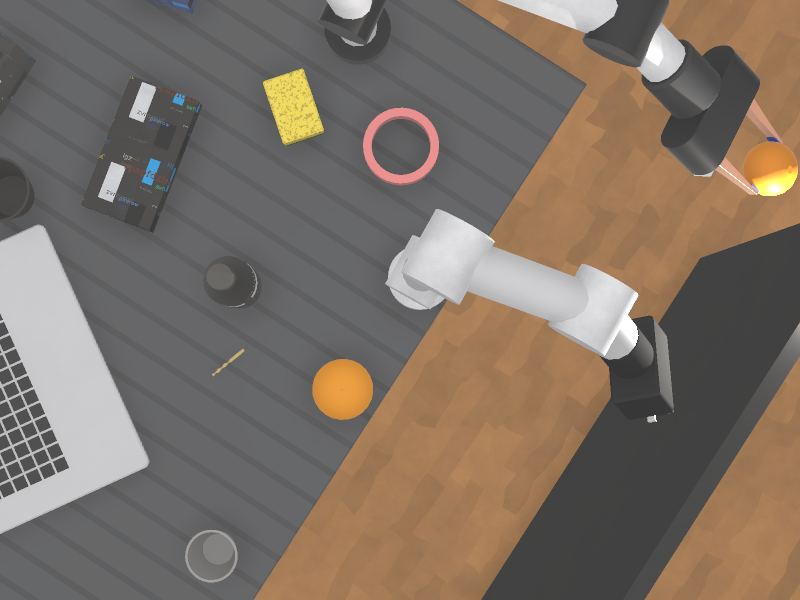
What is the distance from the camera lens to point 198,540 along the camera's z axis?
2.07 m

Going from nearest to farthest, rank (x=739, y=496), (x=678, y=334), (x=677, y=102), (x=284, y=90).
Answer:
(x=677, y=102)
(x=284, y=90)
(x=678, y=334)
(x=739, y=496)

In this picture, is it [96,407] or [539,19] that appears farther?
[539,19]

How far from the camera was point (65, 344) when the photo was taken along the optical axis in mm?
2118

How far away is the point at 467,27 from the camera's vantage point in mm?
2146

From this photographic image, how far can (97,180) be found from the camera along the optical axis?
2.10m

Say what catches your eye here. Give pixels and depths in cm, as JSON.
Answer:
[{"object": "bottle", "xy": [232, 282], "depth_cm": 191.6}, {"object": "box", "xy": [142, 154], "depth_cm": 210.3}]

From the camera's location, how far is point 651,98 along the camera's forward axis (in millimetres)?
2941

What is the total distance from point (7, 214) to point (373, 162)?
47.9 centimetres

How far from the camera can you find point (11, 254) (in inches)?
83.57

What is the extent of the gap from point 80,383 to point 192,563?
10.85 inches

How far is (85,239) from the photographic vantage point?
2135mm

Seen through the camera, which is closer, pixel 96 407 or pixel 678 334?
pixel 96 407

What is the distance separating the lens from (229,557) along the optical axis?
6.941ft

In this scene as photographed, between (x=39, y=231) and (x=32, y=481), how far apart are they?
1.054 ft

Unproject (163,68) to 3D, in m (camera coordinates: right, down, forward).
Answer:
(-0.308, -0.301, 2.144)

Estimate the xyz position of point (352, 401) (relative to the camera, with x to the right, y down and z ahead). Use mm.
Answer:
(-59, 127, 2060)

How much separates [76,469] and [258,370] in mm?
265
